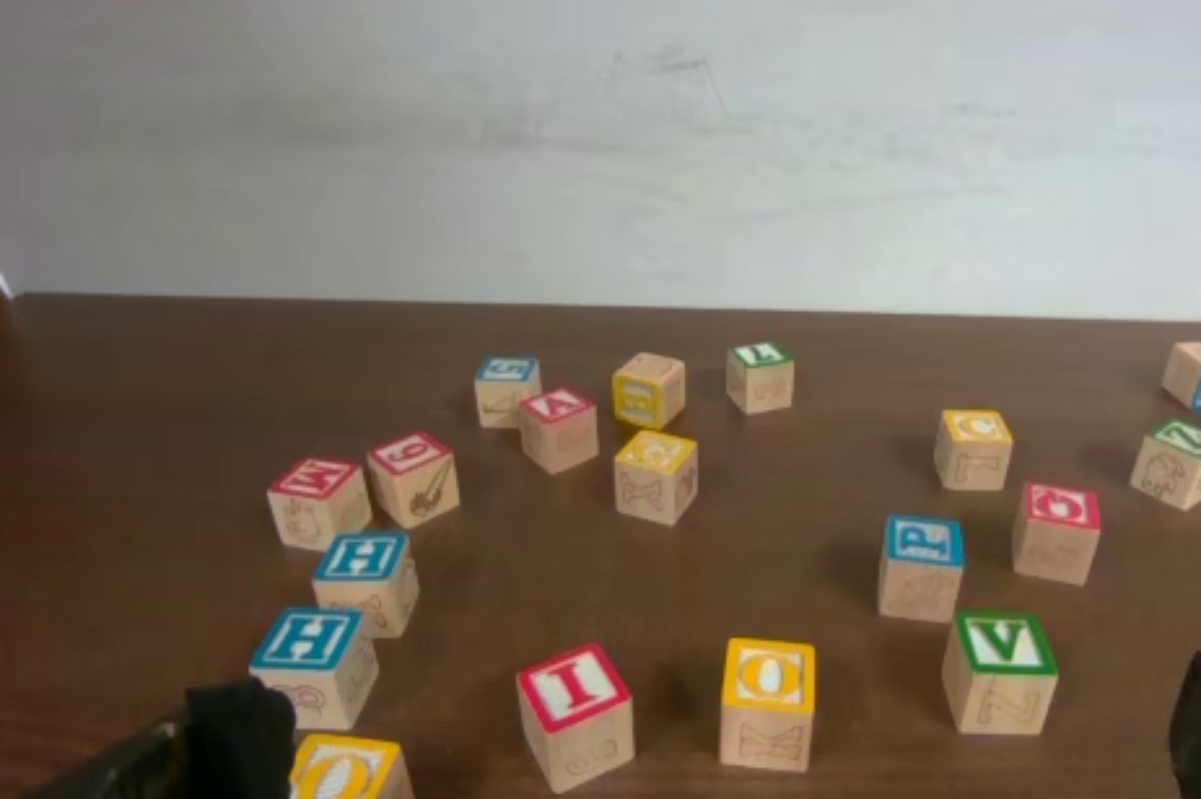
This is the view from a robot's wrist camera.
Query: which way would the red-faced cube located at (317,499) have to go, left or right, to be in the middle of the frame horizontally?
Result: Right.
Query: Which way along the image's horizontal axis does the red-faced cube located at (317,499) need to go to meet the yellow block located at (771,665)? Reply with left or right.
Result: Right.
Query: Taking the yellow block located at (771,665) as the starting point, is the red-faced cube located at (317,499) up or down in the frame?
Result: Up.
